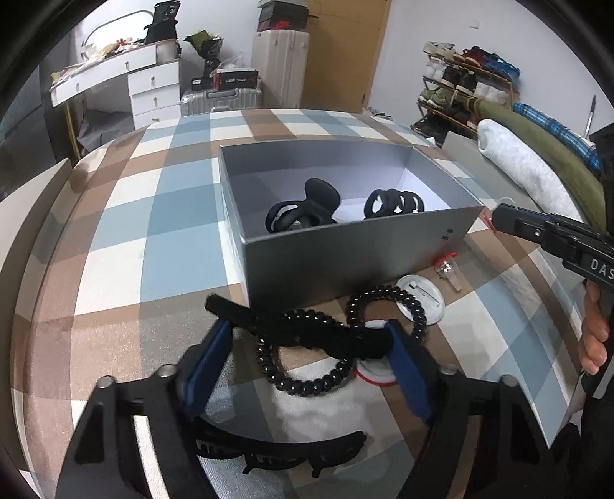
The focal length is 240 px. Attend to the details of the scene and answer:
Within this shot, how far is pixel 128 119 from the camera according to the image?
1058 mm

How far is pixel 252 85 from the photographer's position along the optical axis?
1.028m

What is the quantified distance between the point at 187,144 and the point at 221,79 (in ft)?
3.601

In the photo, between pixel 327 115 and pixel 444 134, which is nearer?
pixel 327 115

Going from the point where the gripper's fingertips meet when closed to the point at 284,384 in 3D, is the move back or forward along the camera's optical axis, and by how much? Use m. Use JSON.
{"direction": "back", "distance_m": 0.024}

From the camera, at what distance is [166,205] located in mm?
188

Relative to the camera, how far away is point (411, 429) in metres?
0.099

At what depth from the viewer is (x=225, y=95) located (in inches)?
39.45

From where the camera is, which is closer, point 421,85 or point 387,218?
point 387,218

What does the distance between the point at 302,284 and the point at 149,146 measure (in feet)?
1.131

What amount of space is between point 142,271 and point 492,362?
271mm

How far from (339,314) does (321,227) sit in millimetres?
69

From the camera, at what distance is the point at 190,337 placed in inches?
4.71

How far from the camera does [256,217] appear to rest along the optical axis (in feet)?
0.608

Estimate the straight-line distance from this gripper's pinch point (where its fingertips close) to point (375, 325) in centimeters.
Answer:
4.3

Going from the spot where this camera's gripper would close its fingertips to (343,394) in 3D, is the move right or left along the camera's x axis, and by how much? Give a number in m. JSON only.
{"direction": "right", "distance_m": 0.020}

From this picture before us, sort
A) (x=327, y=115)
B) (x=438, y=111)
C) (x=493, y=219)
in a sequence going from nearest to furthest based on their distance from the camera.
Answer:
(x=493, y=219) < (x=327, y=115) < (x=438, y=111)

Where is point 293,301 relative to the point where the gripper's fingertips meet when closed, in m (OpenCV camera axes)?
(-0.007, -0.013, 0.001)

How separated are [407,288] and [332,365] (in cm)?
8.0

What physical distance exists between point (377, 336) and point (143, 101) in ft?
5.603

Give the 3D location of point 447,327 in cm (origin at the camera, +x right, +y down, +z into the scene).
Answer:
(10.2, 4.7, 14.6)

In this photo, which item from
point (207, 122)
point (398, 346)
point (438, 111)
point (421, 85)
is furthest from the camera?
point (421, 85)

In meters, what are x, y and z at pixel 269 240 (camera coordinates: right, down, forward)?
(-0.014, -0.008, 0.089)

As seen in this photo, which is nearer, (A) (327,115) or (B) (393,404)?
(B) (393,404)

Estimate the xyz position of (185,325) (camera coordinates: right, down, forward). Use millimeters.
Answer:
(-72, 37, 123)

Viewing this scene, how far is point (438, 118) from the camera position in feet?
4.177

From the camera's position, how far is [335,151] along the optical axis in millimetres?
179
